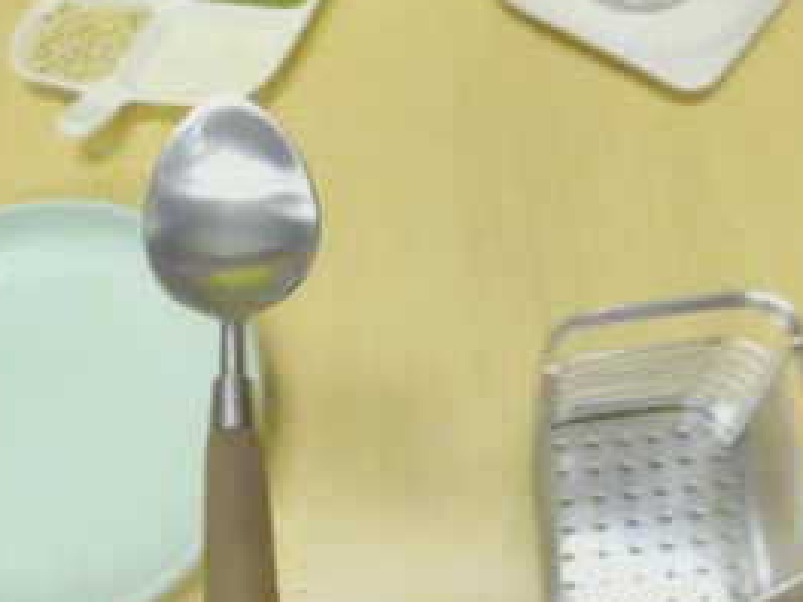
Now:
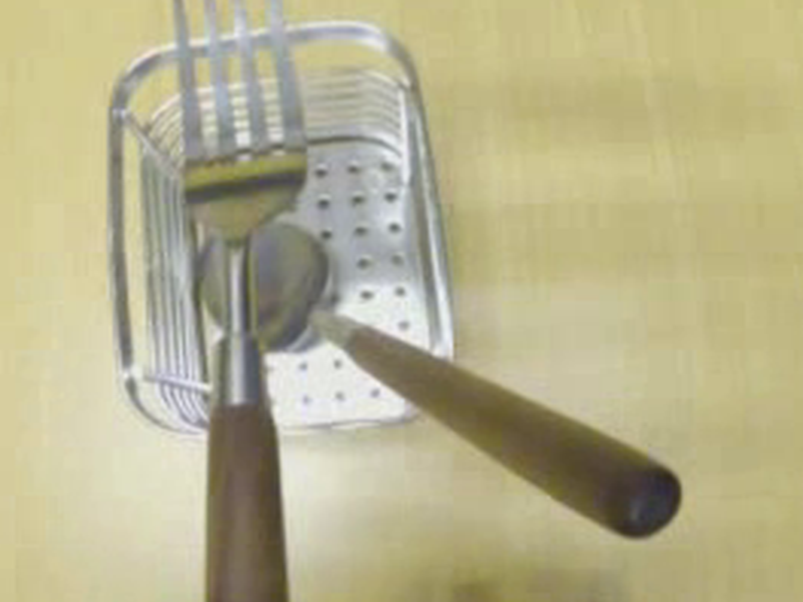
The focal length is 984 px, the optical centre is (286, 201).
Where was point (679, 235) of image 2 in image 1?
out of view
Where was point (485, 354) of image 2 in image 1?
[798, 594]
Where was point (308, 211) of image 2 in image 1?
[639, 484]
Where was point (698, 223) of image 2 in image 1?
out of view
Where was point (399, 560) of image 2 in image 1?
out of view
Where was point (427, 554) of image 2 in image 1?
out of view
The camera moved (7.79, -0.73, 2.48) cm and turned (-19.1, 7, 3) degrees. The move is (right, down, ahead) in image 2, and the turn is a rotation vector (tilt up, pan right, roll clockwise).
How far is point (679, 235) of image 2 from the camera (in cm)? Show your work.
Match in image 1: out of view, so can't triangulate
Depth by eye ≈ 30.7 cm
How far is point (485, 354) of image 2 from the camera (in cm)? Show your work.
Match in image 1: (798, 594)
Lens distortion: too large to triangulate
Depth by eye ≈ 30.3 cm
